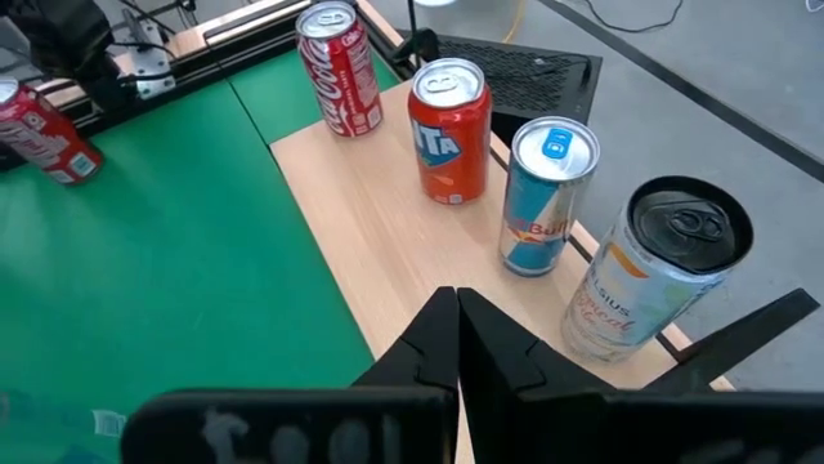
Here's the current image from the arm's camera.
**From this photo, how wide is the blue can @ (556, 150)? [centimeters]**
5

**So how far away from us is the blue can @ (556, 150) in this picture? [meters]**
0.25

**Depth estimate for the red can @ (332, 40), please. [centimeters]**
36

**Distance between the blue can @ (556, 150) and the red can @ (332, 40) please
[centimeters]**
23

